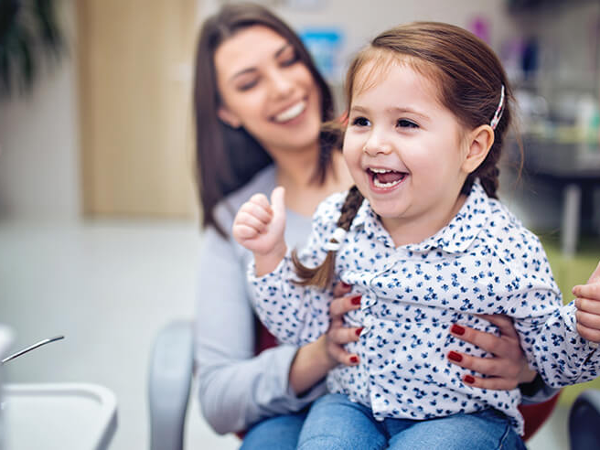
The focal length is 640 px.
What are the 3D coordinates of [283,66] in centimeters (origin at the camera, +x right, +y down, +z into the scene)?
(-3, -27, 111)

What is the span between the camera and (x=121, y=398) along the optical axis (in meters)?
0.75

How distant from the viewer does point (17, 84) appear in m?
4.52

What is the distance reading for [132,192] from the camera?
4880mm

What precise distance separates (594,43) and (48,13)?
3.40 metres

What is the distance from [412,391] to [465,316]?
0.11 meters

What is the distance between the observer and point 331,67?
3018 mm

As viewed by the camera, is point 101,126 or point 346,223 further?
point 101,126

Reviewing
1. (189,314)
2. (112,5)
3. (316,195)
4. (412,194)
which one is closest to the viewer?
(412,194)

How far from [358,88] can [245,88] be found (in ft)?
1.28

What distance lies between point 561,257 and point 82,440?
4.34 feet

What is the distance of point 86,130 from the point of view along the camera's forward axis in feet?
15.6

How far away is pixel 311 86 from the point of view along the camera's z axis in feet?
3.68

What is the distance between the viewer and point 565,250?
5.57ft

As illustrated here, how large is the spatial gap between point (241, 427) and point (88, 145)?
415cm

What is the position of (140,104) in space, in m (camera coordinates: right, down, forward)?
(-1.17, -0.88, 4.73)

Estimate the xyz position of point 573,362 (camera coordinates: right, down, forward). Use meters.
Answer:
(0.31, 0.16, 0.71)

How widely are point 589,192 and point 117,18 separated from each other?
376 cm

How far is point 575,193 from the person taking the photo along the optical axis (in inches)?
67.4

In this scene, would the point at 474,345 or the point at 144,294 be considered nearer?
the point at 474,345

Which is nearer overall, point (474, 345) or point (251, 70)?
point (474, 345)

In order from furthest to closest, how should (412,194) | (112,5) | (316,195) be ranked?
(112,5), (316,195), (412,194)

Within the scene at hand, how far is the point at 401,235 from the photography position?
32.3 inches
